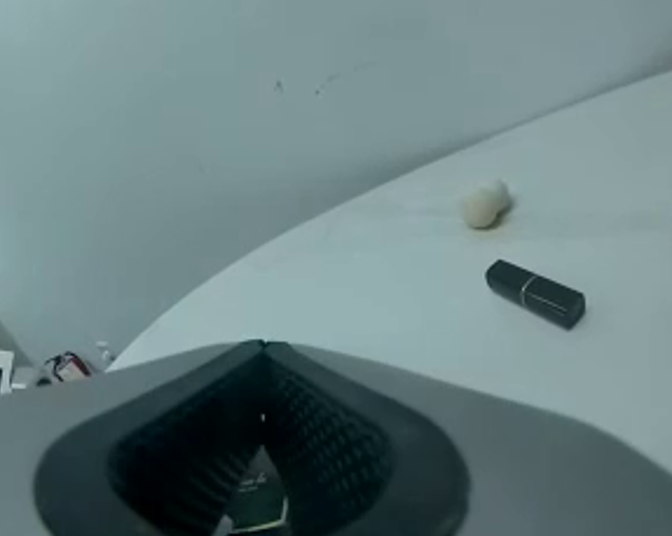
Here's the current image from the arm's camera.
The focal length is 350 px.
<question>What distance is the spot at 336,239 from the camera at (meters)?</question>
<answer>0.480 m.</answer>
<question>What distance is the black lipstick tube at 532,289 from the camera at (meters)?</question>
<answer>0.240 m.</answer>
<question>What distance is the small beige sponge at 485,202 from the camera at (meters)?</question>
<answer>0.331 m.</answer>
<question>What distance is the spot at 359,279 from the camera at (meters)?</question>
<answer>0.385 m.</answer>
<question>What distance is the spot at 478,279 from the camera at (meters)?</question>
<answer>0.303 m.</answer>
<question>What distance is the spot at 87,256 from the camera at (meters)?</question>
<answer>0.927 m.</answer>
